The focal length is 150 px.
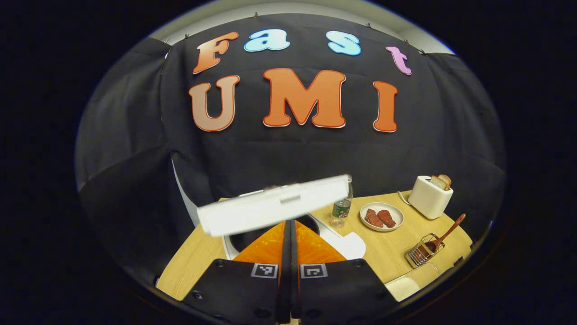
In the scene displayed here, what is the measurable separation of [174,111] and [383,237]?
125.5cm

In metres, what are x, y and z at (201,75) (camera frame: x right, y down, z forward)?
(-0.478, -0.551, 0.529)

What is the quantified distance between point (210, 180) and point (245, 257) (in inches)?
35.50

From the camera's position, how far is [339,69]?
1.616 feet

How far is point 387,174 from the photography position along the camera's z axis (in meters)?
0.66

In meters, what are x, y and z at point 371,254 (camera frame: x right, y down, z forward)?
(0.252, 0.313, 0.301)

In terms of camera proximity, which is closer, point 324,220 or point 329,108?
point 324,220

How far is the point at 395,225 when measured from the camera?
0.39 m

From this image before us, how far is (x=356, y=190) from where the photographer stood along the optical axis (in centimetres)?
70.1

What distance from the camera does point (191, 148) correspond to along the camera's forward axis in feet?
2.44

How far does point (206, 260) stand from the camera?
298 millimetres

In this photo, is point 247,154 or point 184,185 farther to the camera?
point 184,185

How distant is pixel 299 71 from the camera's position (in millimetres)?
511

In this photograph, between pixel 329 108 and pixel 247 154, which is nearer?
pixel 329 108

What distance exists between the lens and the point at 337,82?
0.52 meters

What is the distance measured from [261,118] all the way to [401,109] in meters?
0.72

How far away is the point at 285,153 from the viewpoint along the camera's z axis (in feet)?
2.16

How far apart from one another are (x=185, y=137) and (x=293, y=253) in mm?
925

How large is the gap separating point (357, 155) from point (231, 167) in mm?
652

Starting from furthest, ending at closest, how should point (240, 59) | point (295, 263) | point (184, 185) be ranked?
point (184, 185) → point (240, 59) → point (295, 263)

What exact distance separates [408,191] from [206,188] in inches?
52.04

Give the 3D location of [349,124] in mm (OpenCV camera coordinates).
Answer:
(270, -204, 587)

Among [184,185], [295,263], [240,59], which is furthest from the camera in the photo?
[184,185]
